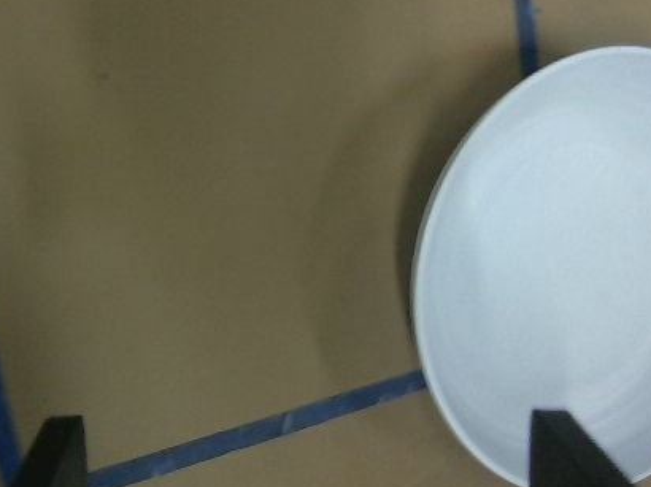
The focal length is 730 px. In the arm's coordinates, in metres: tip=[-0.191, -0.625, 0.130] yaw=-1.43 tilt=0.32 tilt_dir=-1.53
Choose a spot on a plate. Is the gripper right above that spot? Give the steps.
Plate: at (580, 265)
Spot straight below the gripper: (171, 274)
Error right in the image ≈ 0.194 m
Error up in the image ≈ -0.014 m
Image right, in the arm's axes = (cos(yaw), sin(yaw)) = (cos(-1.43), sin(-1.43)) = (0.140, -0.990)
Image up, in the arm's axes = (-sin(yaw), cos(yaw)) = (0.990, 0.140)
Move = error right * image right + error up * image up = 0.194 * (0.140, -0.990) + (-0.014) * (0.990, 0.140) = (0.013, -0.194) m
Goal = tip + move = (-0.191, -0.625) + (0.013, -0.194) = (-0.178, -0.819) m
Distance to move = sqrt(0.013^2 + (-0.194)^2) = 0.194 m
Lined up (within 0.02 m)? 0.194 >= 0.02, so no
